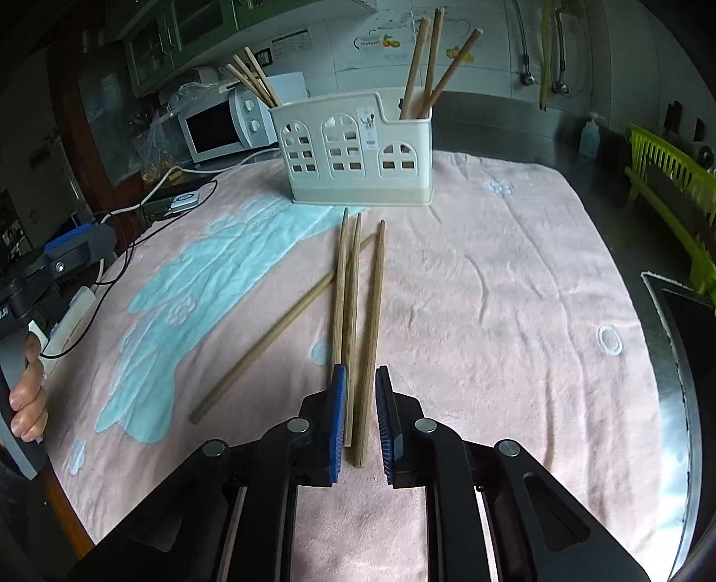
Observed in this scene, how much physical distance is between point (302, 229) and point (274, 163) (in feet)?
1.20

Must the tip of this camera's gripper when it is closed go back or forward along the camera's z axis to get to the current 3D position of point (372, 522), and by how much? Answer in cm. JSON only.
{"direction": "back", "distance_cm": 1.9}

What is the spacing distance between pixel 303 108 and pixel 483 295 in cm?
27.8

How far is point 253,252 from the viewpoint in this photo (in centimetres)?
29.4

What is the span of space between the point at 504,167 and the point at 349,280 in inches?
14.98

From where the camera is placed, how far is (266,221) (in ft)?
1.12

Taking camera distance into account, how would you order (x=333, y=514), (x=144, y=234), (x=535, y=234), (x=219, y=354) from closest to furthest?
1. (x=333, y=514)
2. (x=219, y=354)
3. (x=535, y=234)
4. (x=144, y=234)

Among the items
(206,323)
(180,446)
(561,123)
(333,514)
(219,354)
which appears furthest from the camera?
(561,123)

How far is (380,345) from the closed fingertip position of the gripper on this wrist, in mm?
61

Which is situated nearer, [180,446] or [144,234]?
[180,446]

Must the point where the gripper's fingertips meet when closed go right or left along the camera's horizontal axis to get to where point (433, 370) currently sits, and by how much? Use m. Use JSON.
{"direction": "right", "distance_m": 0.048}

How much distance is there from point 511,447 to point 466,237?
0.23 meters

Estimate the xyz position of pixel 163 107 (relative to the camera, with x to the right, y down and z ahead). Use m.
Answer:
(-0.953, -0.972, 0.832)

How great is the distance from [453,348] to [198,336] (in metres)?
0.21

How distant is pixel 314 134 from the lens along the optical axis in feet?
0.92

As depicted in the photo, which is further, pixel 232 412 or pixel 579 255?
pixel 579 255

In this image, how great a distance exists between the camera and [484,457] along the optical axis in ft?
0.22

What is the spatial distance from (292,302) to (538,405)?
20.3 centimetres

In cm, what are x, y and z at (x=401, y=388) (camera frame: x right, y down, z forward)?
(2.7, 5.2, 16.5)

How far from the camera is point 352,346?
7.36 inches

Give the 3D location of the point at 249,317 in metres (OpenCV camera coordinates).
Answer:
(-0.093, 0.011, 0.226)

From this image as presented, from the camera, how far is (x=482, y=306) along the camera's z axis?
19.6cm

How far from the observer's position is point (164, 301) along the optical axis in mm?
265

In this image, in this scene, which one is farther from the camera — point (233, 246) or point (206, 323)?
point (233, 246)

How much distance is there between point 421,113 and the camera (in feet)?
0.77

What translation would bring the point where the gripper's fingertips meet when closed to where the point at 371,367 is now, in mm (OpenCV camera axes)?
(8, 4, 45)

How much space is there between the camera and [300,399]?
168 mm
